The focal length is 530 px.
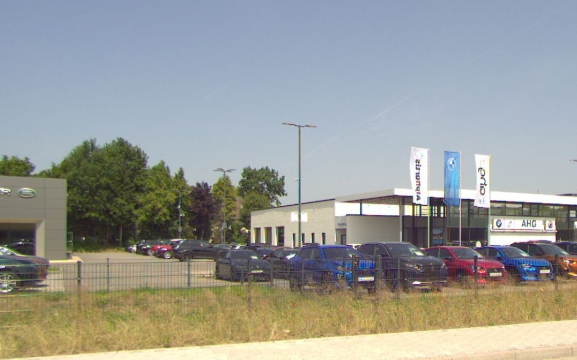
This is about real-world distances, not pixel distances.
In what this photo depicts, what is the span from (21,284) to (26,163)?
72.4 metres

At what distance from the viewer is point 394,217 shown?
187 ft

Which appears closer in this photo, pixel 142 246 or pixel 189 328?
pixel 189 328

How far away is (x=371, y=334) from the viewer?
7863 millimetres

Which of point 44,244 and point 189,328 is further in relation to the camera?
point 44,244

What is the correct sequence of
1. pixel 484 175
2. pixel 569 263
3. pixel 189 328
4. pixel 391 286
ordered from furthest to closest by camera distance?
pixel 484 175 > pixel 569 263 > pixel 391 286 > pixel 189 328

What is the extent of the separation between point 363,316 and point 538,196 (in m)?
51.5

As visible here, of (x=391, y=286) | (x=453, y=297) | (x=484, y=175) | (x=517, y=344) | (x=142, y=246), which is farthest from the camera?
(x=142, y=246)

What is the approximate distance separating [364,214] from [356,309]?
46528mm

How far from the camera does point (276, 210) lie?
7657 centimetres

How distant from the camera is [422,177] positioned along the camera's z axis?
3486 centimetres

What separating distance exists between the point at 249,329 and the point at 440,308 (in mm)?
3268

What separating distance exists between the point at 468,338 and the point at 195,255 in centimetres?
3887

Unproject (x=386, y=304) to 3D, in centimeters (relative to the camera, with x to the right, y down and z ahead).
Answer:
(171, 206, 889)

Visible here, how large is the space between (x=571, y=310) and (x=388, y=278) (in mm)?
3621

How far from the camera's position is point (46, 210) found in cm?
4627

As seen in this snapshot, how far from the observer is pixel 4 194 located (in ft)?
149

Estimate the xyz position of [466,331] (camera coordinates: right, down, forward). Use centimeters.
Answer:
(281, 229, 788)

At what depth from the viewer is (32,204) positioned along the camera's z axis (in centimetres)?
4595

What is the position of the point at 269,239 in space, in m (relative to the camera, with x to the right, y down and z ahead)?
(-2.55, 8.39, 78.66)

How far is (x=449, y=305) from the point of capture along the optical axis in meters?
9.49

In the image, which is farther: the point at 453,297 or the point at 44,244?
the point at 44,244

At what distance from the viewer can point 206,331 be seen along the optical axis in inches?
303
